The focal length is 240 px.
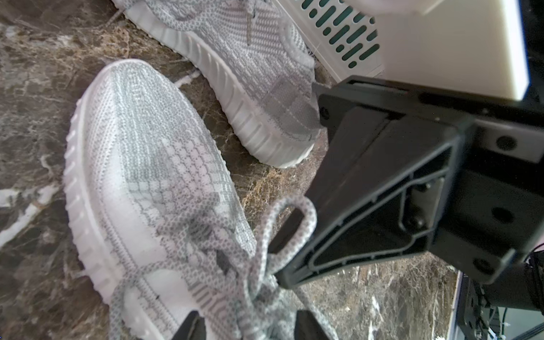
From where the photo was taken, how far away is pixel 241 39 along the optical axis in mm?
163

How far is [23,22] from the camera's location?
0.446ft

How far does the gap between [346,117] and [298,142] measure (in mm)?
71

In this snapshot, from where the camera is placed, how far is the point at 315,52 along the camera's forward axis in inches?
12.13

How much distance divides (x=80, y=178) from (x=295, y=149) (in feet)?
0.47

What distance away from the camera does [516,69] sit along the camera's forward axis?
89 mm

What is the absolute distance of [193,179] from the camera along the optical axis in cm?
14.2

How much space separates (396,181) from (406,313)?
0.27 metres

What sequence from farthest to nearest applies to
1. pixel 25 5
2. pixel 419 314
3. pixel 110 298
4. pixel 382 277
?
pixel 419 314 > pixel 382 277 > pixel 25 5 > pixel 110 298

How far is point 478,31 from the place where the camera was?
0.276 feet

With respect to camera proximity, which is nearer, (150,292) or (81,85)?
(150,292)

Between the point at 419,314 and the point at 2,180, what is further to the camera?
the point at 419,314

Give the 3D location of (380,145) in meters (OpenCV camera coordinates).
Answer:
(0.044, -0.009, 0.104)

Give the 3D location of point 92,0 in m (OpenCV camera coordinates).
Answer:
(-0.126, -0.110, 0.164)

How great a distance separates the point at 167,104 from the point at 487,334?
1.711 feet

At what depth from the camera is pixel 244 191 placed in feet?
0.65

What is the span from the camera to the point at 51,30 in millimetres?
144

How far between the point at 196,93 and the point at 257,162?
7.4cm

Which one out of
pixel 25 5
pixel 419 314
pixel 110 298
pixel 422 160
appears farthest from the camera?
pixel 419 314

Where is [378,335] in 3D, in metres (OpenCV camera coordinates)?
(0.109, 0.161, 0.251)

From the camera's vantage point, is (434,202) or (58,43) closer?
(434,202)

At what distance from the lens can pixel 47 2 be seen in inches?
5.79

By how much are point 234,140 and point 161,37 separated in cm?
9.0
